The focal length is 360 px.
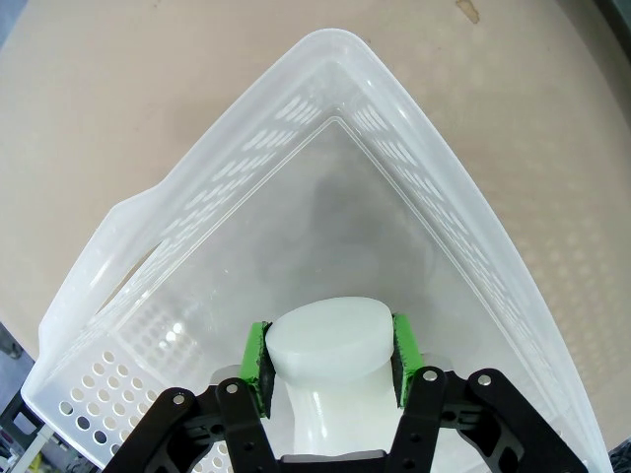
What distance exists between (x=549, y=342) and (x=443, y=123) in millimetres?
96

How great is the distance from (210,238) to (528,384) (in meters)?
0.21

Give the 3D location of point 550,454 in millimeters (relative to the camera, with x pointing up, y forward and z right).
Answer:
(-53, 63, 59)

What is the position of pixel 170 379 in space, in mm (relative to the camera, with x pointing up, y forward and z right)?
(-87, 200, -91)

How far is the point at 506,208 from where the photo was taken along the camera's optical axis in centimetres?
15.0

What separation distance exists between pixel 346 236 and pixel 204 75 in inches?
3.78

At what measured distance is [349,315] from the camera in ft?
0.44

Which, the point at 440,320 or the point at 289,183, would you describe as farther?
the point at 440,320

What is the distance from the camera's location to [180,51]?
135 mm

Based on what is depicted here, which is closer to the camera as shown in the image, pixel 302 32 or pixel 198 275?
pixel 302 32

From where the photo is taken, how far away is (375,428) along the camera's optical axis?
4.98 inches

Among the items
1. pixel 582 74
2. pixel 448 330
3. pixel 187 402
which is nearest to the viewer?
pixel 187 402

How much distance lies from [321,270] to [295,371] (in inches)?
2.20

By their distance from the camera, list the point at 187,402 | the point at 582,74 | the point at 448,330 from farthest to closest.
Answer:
1. the point at 448,330
2. the point at 582,74
3. the point at 187,402

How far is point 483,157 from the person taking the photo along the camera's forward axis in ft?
0.47

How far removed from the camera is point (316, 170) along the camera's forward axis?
0.491 ft

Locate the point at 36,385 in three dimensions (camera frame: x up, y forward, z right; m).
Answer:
(-0.069, 0.123, -0.132)

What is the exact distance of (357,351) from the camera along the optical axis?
4.74 inches

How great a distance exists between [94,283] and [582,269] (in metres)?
0.22

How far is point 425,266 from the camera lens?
0.16 metres

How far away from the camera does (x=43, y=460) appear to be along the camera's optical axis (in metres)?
1.98

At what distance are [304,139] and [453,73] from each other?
0.229 ft

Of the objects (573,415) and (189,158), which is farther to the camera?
(573,415)
